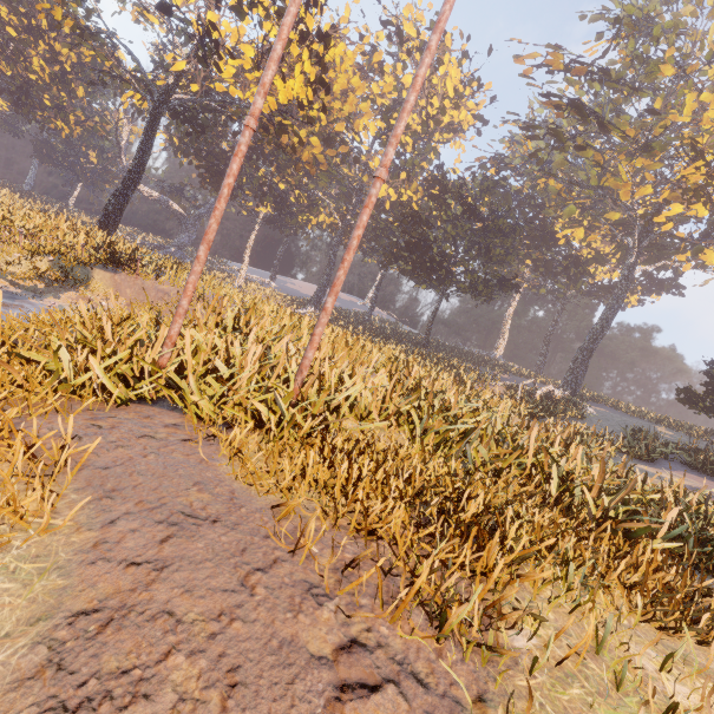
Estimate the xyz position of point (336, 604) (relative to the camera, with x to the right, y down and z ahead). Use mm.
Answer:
(-148, 1792, 2774)

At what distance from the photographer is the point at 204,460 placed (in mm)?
4205

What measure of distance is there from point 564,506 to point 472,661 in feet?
11.8

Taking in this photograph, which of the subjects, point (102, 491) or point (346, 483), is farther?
point (346, 483)

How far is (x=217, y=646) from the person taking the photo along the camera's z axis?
2209 millimetres

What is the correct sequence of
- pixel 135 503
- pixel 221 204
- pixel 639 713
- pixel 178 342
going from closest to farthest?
1. pixel 639 713
2. pixel 135 503
3. pixel 221 204
4. pixel 178 342

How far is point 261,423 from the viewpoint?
5.65 metres

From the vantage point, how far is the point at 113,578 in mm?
2458

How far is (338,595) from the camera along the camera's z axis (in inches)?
113

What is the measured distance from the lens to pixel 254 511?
11.6ft

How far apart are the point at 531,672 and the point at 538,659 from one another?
0.16 meters

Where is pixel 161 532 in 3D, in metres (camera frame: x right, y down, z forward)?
(-1.51, 1.35, 2.91)

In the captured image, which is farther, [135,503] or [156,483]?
[156,483]

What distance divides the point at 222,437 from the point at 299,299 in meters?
53.0

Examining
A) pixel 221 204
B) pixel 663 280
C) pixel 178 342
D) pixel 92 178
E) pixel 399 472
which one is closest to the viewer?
pixel 399 472

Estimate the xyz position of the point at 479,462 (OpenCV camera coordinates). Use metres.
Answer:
(1.94, 1.66, 6.06)

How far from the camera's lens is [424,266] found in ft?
115

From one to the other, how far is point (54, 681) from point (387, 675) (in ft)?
5.86

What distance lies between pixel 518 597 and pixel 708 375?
29.5m

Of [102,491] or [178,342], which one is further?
[178,342]

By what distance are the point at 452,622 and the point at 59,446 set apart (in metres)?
3.96

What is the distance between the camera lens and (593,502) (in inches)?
212

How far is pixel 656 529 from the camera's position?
6.61 metres
